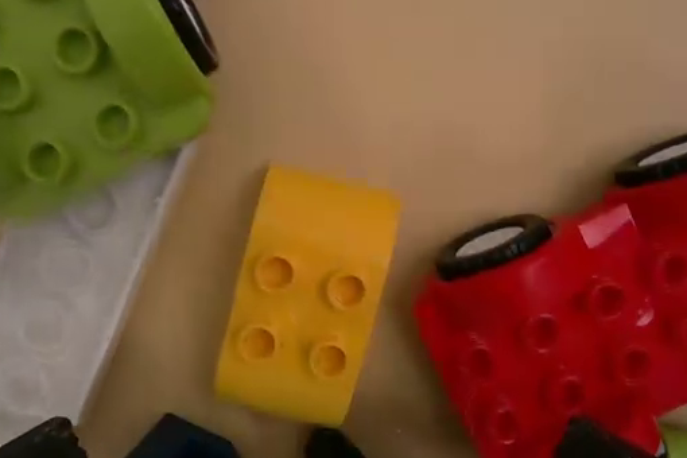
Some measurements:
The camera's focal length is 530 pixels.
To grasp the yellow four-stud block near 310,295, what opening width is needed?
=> 3 cm
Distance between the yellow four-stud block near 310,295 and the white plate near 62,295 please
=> 6 cm
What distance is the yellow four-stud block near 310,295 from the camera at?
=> 12 cm
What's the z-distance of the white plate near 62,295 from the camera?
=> 13 cm
